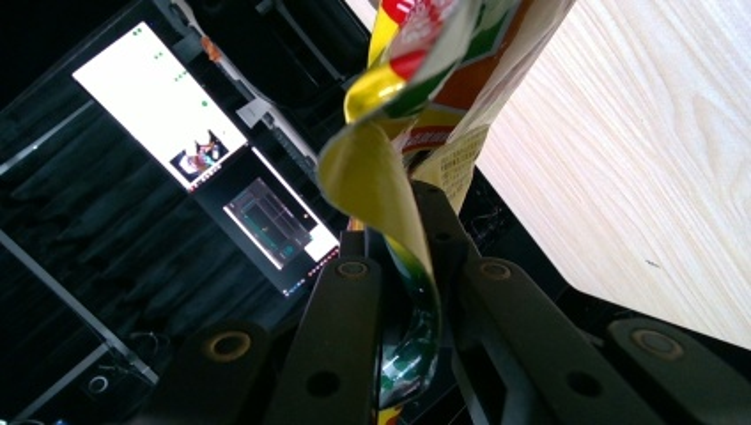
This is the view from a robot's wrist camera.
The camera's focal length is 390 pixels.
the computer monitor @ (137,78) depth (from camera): 1604 millimeters
